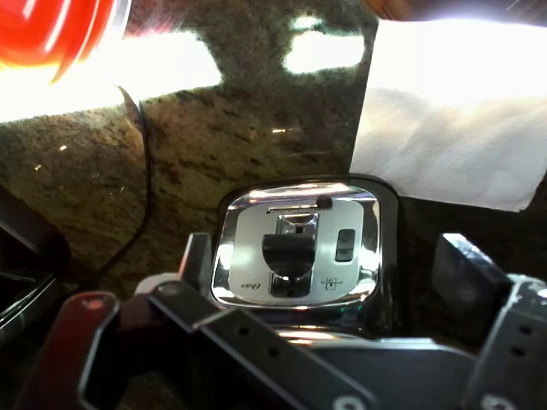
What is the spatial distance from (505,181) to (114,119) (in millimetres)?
368

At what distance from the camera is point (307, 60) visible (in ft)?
1.165

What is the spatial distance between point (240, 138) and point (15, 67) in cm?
19.6

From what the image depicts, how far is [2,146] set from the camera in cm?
44.0

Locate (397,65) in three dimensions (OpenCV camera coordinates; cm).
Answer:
(9.9, -11.3, 34.8)

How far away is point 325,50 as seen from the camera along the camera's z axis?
1.145 feet

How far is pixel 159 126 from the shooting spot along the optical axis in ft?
1.323

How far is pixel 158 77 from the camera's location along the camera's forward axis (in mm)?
379

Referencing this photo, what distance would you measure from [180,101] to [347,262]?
0.216 metres

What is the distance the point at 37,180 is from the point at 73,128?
0.295ft

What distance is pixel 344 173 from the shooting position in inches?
15.76

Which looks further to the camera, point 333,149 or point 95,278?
point 95,278

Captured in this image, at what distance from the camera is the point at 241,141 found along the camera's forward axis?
0.400 metres

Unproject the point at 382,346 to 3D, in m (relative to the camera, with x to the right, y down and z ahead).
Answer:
(0.025, 0.033, 0.099)

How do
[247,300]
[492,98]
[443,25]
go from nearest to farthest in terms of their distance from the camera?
[247,300] → [443,25] → [492,98]

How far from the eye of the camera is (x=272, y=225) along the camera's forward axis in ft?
1.051

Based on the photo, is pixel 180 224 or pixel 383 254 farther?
pixel 180 224

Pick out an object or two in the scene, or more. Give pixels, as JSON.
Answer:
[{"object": "thin cable", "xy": [149, 154]}]
